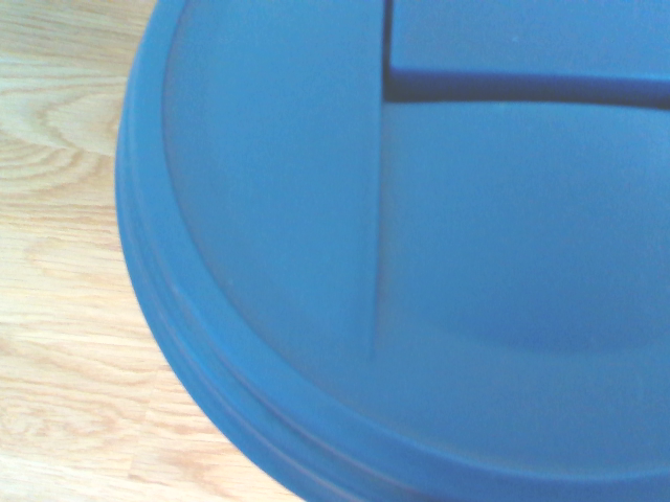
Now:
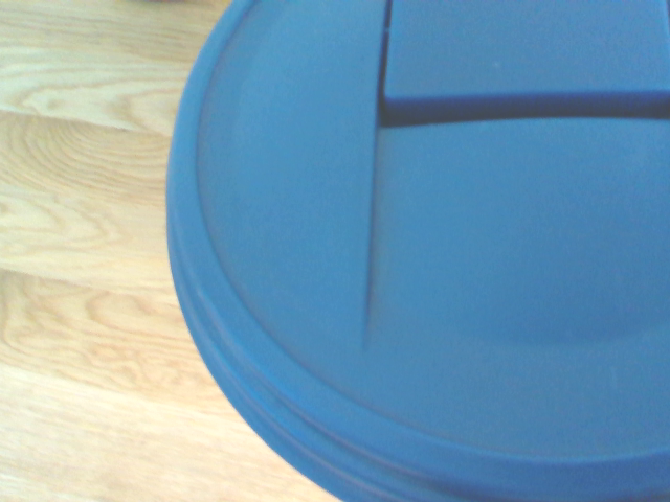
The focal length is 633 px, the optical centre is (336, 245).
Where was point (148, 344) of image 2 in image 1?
[9, 390]
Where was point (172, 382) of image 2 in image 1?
[39, 433]
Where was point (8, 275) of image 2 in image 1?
out of view
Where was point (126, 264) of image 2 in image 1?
out of view
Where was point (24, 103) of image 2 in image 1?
out of view
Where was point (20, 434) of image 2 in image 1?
out of view
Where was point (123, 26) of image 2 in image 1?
out of view
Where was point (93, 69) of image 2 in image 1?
out of view
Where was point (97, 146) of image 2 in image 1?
out of view
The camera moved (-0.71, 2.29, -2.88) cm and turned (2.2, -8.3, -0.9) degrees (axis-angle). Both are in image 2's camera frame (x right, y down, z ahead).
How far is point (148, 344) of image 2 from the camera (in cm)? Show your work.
Same point in image 1: (9, 390)
Lens distortion: small
Without the rotation = (9, 390) rotated by (-2.2, 8.3, 0.9) degrees = (113, 402)
Disparity in y = 402 - 344 = 58 px
Pixels from centre = 402 - 245 = 157 px
Depth = (focal length · move down - pixels from centre · move ahead) / disparity = (633 · 2.29 - 157 · (-2.88)) / 58 = (1449.57 - (-452.16)) / 58 = 1901.73 / 58 = 32.8 cm
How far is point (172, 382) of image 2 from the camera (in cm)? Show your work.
Same point in image 1: (39, 433)
Lens distortion: small
Without the rotation = (39, 433) rotated by (-2.2, 8.3, 0.9) degrees = (139, 445)
Disparity in y = 445 - 382 = 63 px
Pixels from centre = 445 - 245 = 200 px
Depth = (focal length · move down - pixels from centre · move ahead) / disparity = (633 · 2.29 - 200 · (-2.88)) / 63 = (1449.57 - (-576)) / 63 = 2025.57 / 63 = 32.2 cm
